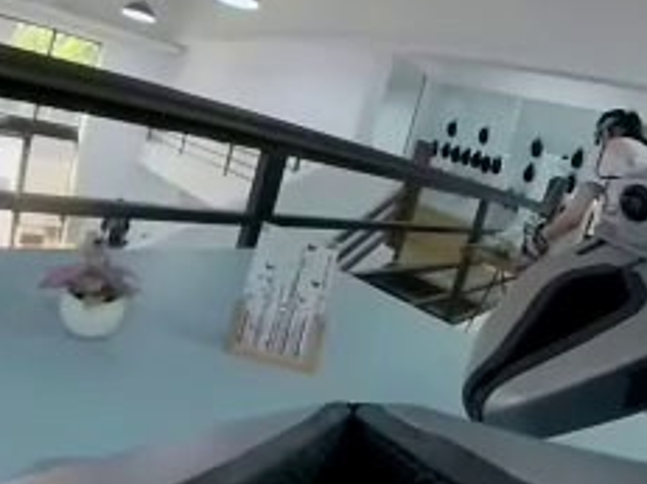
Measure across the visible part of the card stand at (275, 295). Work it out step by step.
Actual size: about 9.9 cm
Opposite edges: (243, 287), (330, 310)
Size in the image = sqrt((330 - 243)^2 + (310 - 287)^2) = 90 px
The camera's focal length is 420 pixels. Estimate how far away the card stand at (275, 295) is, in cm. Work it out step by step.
Depth = focal length * actual size / size in the image = 420 * 9.9 / 90 = 46.2 cm
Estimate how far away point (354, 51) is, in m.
4.81
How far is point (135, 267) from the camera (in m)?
0.57
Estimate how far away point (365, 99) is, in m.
4.74
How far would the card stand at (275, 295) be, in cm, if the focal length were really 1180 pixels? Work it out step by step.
Depth = focal length * actual size / size in the image = 1180 * 9.9 / 90 = 129.8 cm
